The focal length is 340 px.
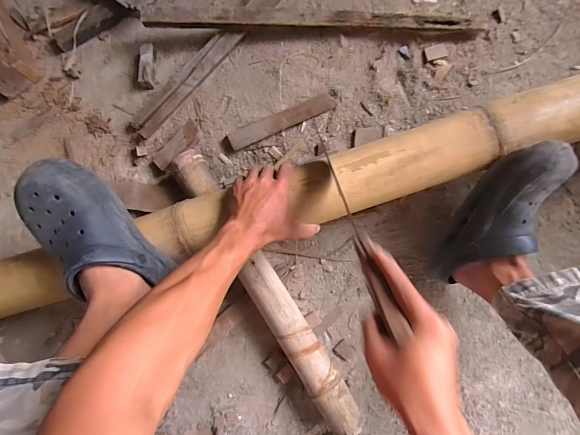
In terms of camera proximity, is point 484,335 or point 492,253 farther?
point 484,335

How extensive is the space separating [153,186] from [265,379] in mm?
426

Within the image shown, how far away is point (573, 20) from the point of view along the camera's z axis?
0.64 m

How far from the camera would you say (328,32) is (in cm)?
64.6

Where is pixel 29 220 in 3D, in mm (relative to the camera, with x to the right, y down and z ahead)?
(-337, 4, 439)

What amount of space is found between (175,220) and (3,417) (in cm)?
28.2

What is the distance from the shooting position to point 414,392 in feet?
0.90

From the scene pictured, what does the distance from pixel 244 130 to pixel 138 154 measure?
0.21 meters

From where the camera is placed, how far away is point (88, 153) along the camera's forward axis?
670 millimetres

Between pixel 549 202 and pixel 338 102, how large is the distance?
43.4 centimetres

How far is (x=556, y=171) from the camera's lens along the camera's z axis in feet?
1.45

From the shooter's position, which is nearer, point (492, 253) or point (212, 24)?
point (492, 253)

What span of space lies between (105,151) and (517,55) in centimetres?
81.1

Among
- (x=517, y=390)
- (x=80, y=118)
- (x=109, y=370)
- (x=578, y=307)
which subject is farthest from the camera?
(x=80, y=118)

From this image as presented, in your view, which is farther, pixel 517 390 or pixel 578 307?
pixel 517 390

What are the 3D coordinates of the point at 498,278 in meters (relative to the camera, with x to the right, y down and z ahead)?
(0.305, 0.090, 0.497)

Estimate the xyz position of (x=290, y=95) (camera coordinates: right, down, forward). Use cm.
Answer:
(0.0, -23.3, 65.0)

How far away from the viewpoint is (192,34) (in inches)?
27.10

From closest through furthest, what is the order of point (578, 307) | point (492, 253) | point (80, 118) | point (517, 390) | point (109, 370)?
point (109, 370)
point (578, 307)
point (492, 253)
point (517, 390)
point (80, 118)

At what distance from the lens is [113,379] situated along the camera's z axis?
9.10 inches

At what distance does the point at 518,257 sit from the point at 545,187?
0.348 ft

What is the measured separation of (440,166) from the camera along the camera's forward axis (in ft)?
1.61

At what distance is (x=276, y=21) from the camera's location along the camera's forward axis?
61.8cm
